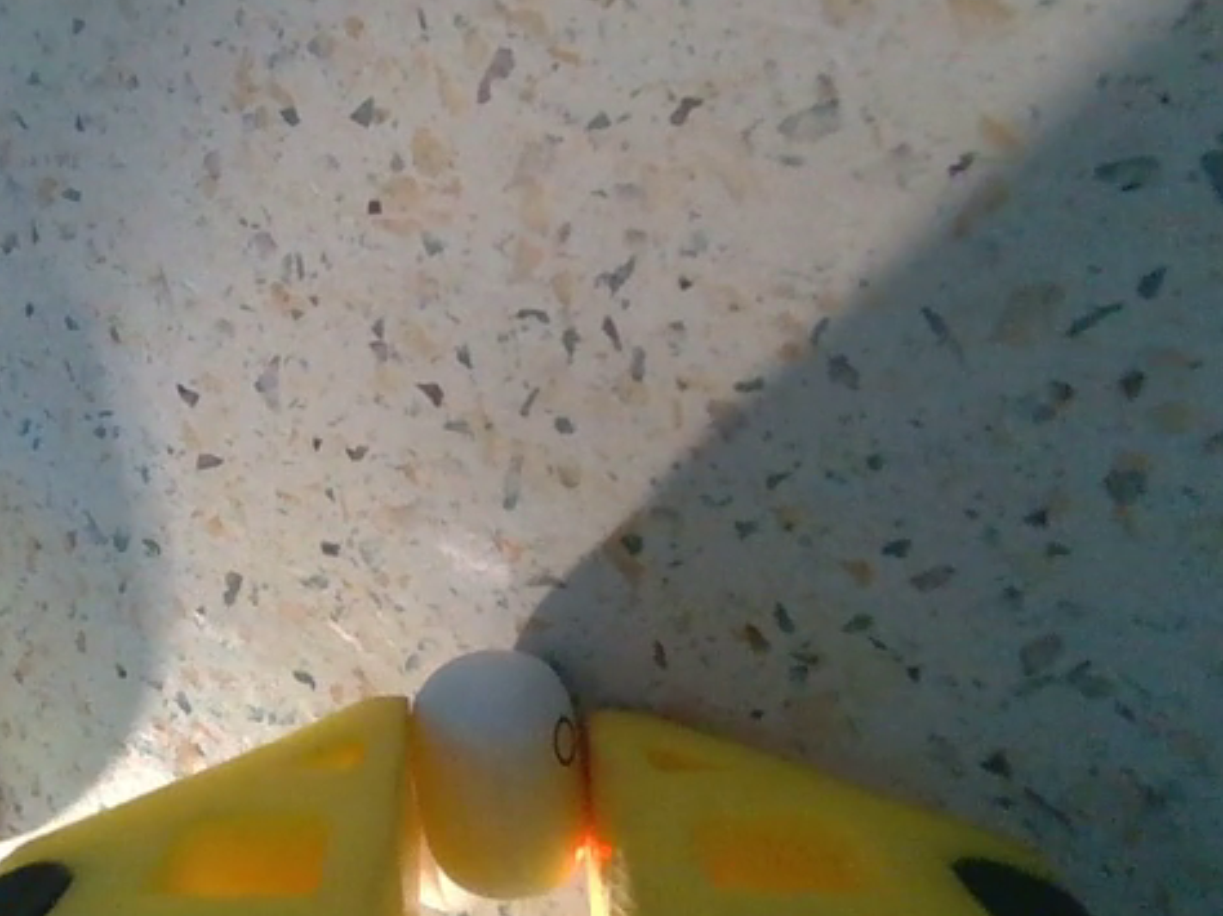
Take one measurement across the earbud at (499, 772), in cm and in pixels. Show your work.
Real size ≈ 2.1 cm
Edge pixels: (492, 650), (507, 895)
Size in pixels = √((507 - 492)² + (895 - 650)²) = 245 px
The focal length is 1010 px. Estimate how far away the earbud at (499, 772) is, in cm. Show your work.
Depth = focal length × real size / size in pixels = 1010 × 2.1 / 245 = 8.7 cm
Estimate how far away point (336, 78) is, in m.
0.095
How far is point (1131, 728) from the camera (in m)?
0.073
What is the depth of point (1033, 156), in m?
0.070
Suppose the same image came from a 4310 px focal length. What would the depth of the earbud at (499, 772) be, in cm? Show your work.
Depth = focal length × real size / size in pixels = 4310 × 2.1 / 245 = 36.9 cm
